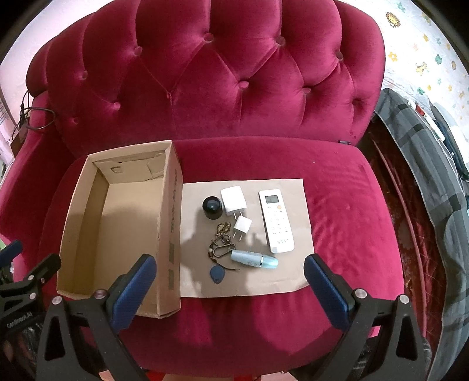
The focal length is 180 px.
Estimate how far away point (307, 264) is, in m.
0.101
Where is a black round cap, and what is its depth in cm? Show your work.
Position in the image: (212, 207)
Edge pixels: (208, 197), (217, 218)
Span in pixels = √((217 - 208)² + (218 - 197)²) = 23 px
True span ≈ 4.5 cm
Distance = focal length × true span / span in pixels = 180 × 4.5 / 23 = 35.2 cm
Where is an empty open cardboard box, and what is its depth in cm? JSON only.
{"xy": [173, 211], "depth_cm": 30.7}
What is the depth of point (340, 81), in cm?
34.5
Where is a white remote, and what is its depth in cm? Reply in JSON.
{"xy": [276, 220], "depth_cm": 34.9}
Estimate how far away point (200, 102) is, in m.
0.403
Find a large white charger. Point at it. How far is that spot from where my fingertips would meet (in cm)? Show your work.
Where the fingertips would meet: at (232, 252), depth ≈ 12.9 cm
Large white charger: at (233, 200), depth ≈ 35.6 cm
Forward = object depth - fingertip depth = 35.6 - 12.9 = 22.7 cm
Right of the fingertips ≈ 0.3 cm
Down from the fingertips ≈ -4.2 cm
Total distance = √(forward² + right² + down²) = √(22.7² + 0.3² + (-4.2)²) = 23.1 cm
